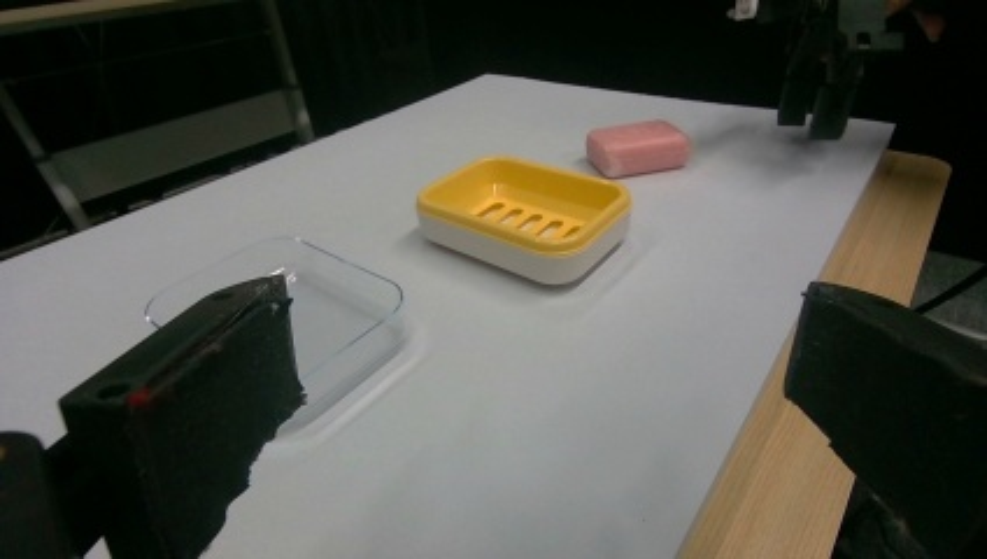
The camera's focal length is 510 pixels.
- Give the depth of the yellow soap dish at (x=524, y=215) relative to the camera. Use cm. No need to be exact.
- 37 centimetres
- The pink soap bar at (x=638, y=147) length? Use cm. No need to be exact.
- 9 centimetres
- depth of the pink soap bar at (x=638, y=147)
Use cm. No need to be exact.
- 42 centimetres
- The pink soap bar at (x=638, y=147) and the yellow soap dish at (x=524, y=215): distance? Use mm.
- 125 millimetres
